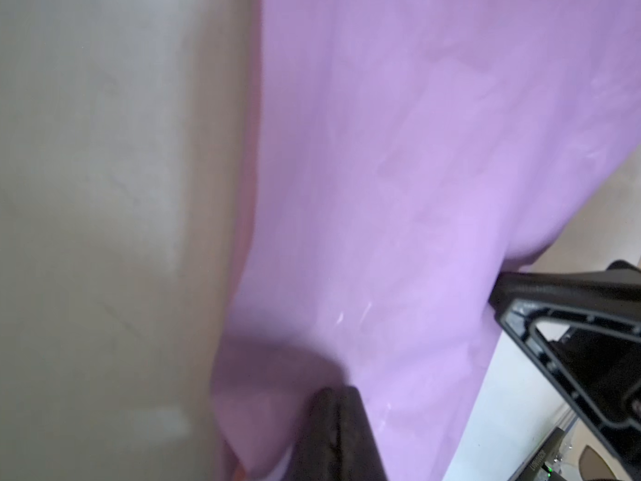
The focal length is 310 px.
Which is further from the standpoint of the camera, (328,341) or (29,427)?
(328,341)

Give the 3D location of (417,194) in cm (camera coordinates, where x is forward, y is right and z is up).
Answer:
(7.5, 2.4, 1.1)

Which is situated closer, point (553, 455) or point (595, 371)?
point (595, 371)

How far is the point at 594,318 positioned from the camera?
11.7cm

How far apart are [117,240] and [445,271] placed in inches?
3.46

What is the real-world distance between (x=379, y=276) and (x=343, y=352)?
2.4 centimetres

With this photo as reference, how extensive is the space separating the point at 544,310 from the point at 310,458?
108mm

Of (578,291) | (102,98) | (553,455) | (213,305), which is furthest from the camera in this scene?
(553,455)

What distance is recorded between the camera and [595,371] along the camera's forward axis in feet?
0.433

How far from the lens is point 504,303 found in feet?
0.402

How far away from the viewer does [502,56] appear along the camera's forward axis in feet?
0.226

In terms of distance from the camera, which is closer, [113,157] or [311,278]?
[113,157]

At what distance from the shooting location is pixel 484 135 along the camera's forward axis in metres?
0.077

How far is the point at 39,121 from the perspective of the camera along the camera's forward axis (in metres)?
0.043

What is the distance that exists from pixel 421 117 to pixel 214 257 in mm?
51

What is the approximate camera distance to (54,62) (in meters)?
0.041

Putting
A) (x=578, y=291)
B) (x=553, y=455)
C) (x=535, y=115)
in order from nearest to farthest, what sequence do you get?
(x=535, y=115)
(x=578, y=291)
(x=553, y=455)

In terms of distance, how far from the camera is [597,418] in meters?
0.123

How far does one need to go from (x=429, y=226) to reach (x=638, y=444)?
0.130 m

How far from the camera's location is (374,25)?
5.2 cm

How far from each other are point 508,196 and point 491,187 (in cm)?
1.7

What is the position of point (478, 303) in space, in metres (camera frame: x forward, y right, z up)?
(0.126, 0.067, -0.025)

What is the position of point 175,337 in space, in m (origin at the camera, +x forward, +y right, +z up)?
(0.064, -0.028, -0.018)
